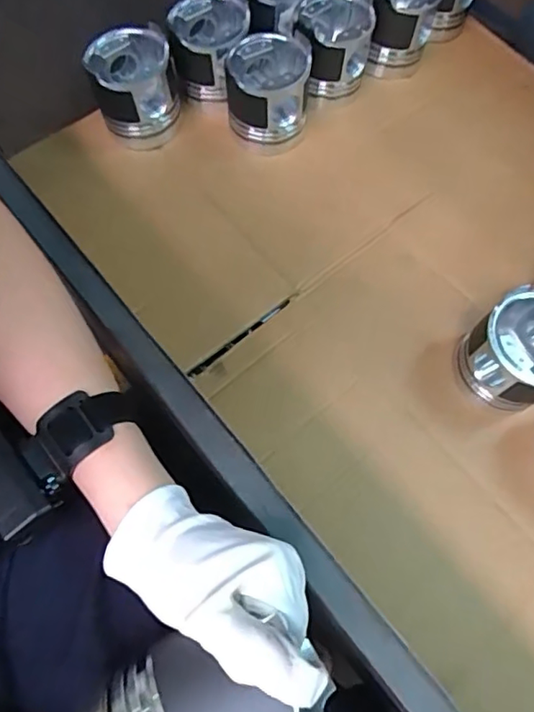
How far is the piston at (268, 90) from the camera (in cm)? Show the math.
Edge pixels: (267, 33), (267, 147)
Actual size ≈ 14.1 cm
Size in the image = 147 - 33 = 114 px
Focal length ≈ 580 px
Depth = focal length · actual size / size in the image = 580 · 14.1 / 114 = 71.7 cm
